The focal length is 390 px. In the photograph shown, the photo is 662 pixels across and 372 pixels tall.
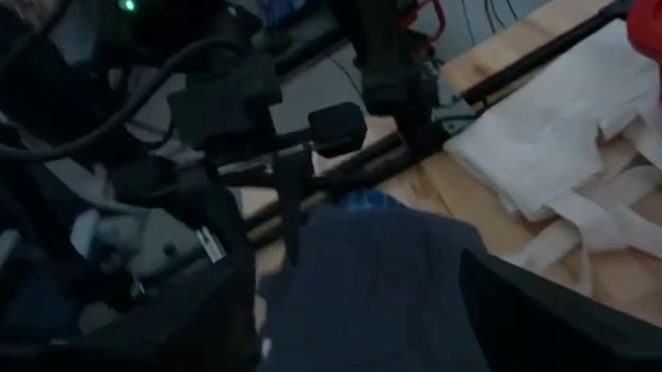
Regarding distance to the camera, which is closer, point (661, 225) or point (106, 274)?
point (661, 225)

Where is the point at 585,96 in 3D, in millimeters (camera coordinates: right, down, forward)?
(324, -115, 505)

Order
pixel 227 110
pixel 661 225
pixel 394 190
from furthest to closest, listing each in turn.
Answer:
pixel 394 190
pixel 661 225
pixel 227 110

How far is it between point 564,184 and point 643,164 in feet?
0.288

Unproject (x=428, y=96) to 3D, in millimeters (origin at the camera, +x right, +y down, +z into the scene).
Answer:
(137, -126, 557)

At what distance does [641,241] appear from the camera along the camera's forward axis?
397 mm

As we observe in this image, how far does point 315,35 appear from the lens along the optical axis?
0.898m

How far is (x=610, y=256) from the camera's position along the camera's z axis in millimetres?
423

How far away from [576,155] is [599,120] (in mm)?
46

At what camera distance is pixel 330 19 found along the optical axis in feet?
2.973

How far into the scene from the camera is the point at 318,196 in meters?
0.660

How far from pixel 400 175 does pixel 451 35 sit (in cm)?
160.7

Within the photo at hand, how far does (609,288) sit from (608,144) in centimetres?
16.6

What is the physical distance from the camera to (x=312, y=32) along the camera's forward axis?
91.2cm

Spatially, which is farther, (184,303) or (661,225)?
(661,225)

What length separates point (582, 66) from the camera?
0.534 metres

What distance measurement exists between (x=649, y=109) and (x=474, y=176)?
0.672 feet

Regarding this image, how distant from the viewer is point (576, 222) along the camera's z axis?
0.415 meters

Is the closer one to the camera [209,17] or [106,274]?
[209,17]

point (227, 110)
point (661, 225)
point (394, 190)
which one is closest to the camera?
point (227, 110)

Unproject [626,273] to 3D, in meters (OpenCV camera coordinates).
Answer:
(0.307, 0.091, 0.408)

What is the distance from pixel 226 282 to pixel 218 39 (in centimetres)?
24.5

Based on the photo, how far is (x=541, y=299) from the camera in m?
0.074
